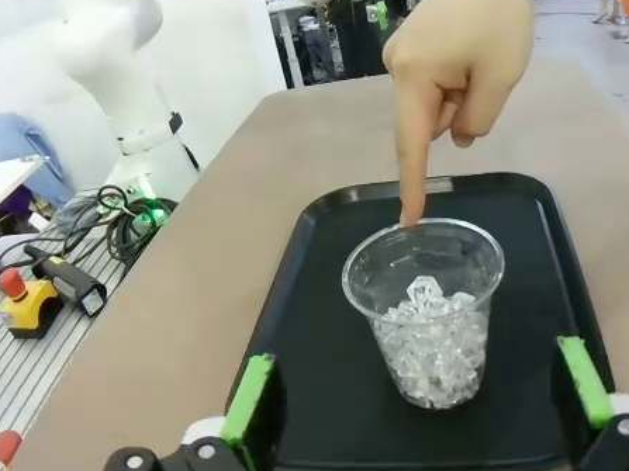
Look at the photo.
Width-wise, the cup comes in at 83 millimetres.
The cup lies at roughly 330 millimetres from the camera.
